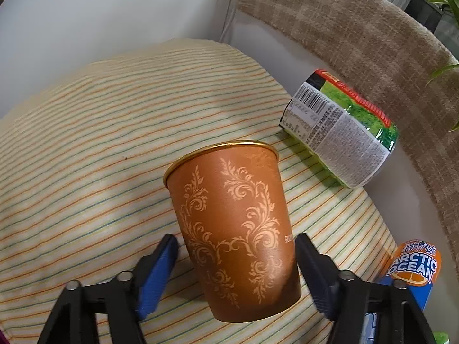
the cup at x=224, y=189_width (cm)	5.4
farther item, the cup at x=224, y=189 vs the striped cloth at x=76, y=200	striped cloth
3D dist the striped cloth at x=76, y=200 to the cup at x=224, y=189 (cm)	12.9
